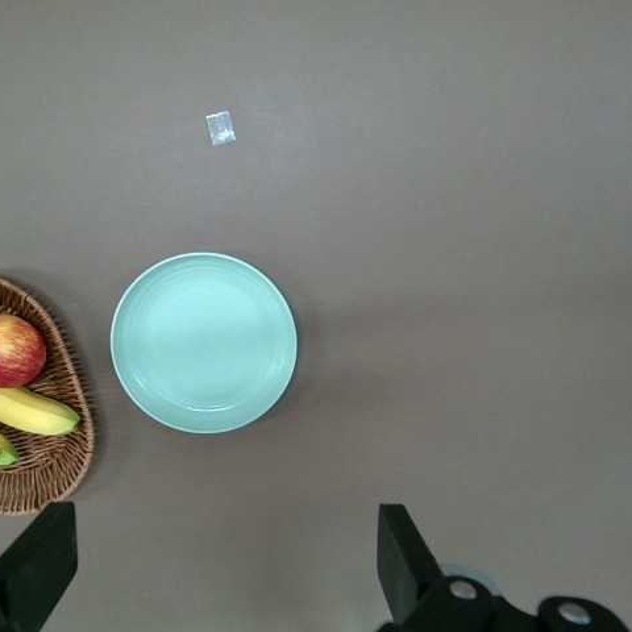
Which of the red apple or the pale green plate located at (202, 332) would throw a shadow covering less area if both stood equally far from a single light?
the red apple

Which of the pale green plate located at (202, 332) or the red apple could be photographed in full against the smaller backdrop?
the red apple

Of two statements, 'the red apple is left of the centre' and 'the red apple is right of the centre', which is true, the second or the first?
the first

